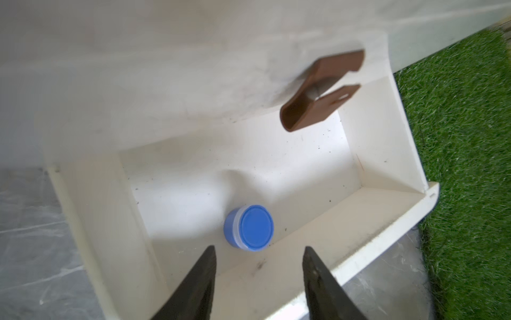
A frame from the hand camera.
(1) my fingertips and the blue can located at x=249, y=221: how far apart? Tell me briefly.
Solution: That's about 49 millimeters.
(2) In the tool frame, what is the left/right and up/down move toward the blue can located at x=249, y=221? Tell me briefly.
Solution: The gripper should go 6 millimeters left and 21 millimeters down.
